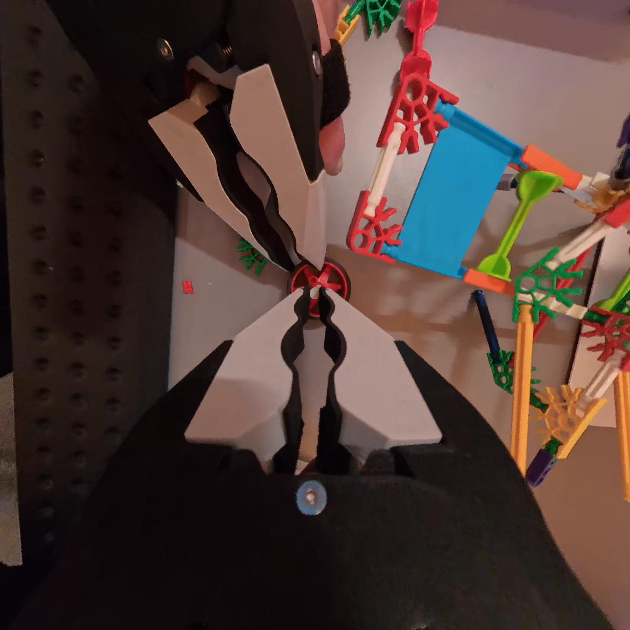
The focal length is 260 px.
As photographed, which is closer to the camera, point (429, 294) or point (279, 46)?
point (279, 46)

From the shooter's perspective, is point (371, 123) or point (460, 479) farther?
point (371, 123)

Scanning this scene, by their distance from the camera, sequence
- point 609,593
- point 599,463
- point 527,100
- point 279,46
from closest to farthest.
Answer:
point 279,46 → point 527,100 → point 599,463 → point 609,593

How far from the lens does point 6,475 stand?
1.09m

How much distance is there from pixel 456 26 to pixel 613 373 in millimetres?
228

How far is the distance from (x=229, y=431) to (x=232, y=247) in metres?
0.15

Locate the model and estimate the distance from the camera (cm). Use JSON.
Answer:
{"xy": [453, 204], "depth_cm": 11.8}

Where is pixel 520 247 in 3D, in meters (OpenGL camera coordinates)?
(0.153, 0.050, -0.196)

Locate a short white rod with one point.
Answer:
[315, 291]

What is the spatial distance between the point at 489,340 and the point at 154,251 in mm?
231

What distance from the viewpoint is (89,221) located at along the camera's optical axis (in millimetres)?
163

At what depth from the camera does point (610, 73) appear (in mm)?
181

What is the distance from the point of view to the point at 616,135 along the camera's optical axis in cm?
18.6

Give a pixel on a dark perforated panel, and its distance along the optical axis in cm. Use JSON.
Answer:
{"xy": [68, 238], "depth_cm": 16.4}

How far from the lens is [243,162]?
0.15 meters

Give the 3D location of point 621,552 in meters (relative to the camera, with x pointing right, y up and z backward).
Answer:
(0.276, -0.214, -0.238)

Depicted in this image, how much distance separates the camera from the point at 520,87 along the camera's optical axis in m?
0.18

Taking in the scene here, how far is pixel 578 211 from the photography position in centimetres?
19.3

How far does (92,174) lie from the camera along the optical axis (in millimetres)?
159

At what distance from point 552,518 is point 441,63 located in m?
0.37
